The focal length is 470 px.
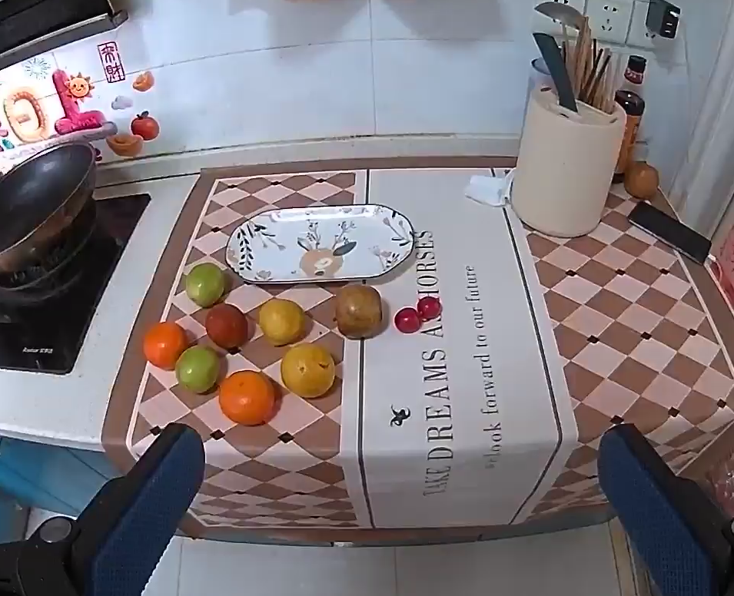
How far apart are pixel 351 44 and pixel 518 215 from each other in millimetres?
392

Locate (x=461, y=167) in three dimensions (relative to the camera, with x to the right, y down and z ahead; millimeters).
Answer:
(170, -236, 827)

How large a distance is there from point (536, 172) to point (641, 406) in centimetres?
36.3

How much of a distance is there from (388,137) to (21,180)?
28.43 inches

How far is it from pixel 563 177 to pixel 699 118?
347 millimetres

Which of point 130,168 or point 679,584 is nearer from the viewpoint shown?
point 679,584

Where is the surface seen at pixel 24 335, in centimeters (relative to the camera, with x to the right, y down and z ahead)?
(-56.3, 6.2, 62.8)

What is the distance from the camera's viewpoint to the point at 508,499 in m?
0.60

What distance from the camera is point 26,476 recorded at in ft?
2.41

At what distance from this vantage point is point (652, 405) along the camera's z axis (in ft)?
1.62

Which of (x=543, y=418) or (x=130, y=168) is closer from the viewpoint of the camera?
(x=543, y=418)

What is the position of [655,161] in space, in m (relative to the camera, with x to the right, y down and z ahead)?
(0.599, -0.287, 0.833)

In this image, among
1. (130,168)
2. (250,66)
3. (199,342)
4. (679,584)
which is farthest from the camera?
(130,168)

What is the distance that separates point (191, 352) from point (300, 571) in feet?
2.72

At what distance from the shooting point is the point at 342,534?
719 millimetres

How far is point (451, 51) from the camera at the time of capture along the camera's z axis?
0.70 m

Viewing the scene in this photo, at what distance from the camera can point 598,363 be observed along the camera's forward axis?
54.4 centimetres

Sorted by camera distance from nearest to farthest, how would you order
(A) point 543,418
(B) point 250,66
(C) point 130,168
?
1. (A) point 543,418
2. (B) point 250,66
3. (C) point 130,168

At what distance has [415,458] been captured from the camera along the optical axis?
49.8cm

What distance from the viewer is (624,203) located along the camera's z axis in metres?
0.74

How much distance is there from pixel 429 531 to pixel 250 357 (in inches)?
16.01

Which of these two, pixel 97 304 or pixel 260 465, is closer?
pixel 260 465

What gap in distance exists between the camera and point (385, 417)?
524 mm
